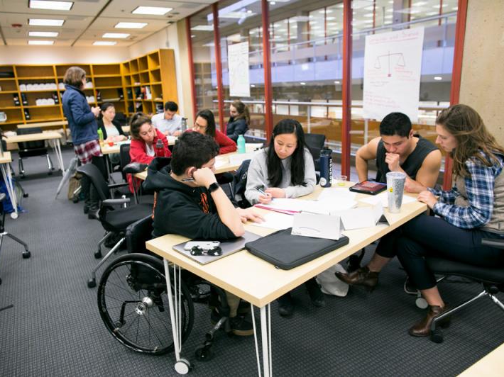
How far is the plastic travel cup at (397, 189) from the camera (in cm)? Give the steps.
Endpoints: (396, 171), (396, 212)
Physical size ≈ 20.8 cm
Apparent size = 212 − 171 = 41 px
Focal length ≈ 370 px
Distance from the camera = focal length × physical size / apparent size = 370 × 20.8 / 41 = 187.7 cm
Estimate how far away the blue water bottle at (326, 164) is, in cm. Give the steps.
Endpoints: (325, 147), (325, 187)
Physical size ≈ 26.4 cm
Apparent size = 187 − 147 = 40 px
Distance from the camera = focal length × physical size / apparent size = 370 × 26.4 / 40 = 244.2 cm
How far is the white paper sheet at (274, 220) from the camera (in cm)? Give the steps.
Endpoints: (254, 225), (293, 216)
Physical size ≈ 19.3 cm
Apparent size = √((293 − 254)² + (225 − 216)²) = 40 px
Distance from the camera = focal length × physical size / apparent size = 370 × 19.3 / 40 = 178.5 cm
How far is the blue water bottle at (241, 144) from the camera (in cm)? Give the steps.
Endpoints: (240, 134), (241, 153)
Physical size ≈ 19.7 cm
Apparent size = √((241 − 240)² + (153 − 134)²) = 19 px
Distance from the camera = focal length × physical size / apparent size = 370 × 19.7 / 19 = 383.6 cm
